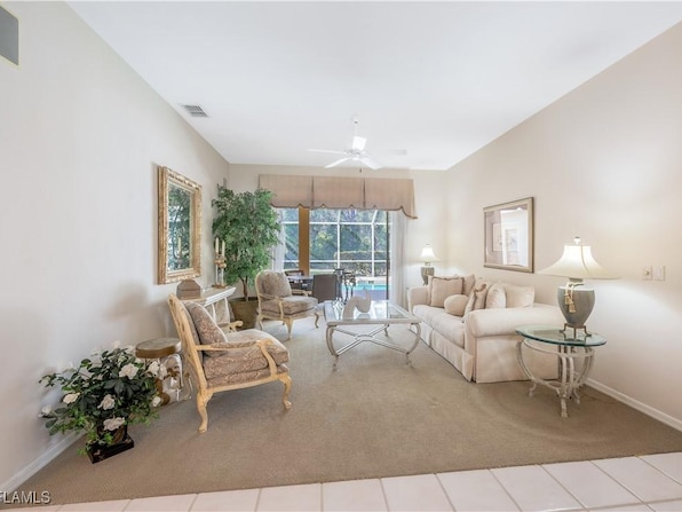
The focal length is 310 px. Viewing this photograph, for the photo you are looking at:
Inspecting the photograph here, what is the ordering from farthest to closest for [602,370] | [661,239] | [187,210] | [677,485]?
[187,210] → [602,370] → [661,239] → [677,485]

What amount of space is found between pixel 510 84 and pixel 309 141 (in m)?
2.61

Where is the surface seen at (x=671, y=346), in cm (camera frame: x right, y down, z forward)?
(250, 69, 240)

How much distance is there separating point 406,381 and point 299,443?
1.37m

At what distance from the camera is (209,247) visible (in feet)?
15.7

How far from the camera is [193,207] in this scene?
13.1 feet

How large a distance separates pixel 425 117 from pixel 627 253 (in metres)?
2.44

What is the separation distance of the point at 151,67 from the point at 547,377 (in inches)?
188

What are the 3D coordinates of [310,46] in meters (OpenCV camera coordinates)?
(-0.25, -1.67, 2.44)

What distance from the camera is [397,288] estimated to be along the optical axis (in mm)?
6155

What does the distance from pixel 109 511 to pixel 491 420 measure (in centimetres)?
252

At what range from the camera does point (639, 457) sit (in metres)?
2.02

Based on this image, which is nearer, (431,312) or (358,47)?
(358,47)

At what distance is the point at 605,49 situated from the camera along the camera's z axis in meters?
2.56

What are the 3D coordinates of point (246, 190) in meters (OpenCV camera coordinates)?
(-1.80, -1.23, 5.76)

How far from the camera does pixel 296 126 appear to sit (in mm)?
3993

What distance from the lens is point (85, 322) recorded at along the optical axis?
7.03ft

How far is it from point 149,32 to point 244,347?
249 cm

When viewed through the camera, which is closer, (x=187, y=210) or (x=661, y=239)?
(x=661, y=239)

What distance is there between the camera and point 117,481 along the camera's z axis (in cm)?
174

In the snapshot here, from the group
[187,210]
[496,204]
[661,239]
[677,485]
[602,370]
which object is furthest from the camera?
[496,204]

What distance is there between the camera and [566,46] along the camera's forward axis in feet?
8.16

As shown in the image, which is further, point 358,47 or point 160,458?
point 358,47
